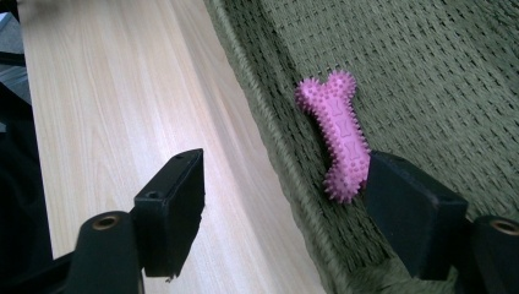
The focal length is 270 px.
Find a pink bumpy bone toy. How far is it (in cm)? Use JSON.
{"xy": [323, 101], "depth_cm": 23.7}
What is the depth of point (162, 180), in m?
0.077
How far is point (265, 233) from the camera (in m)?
0.243
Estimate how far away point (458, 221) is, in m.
0.065
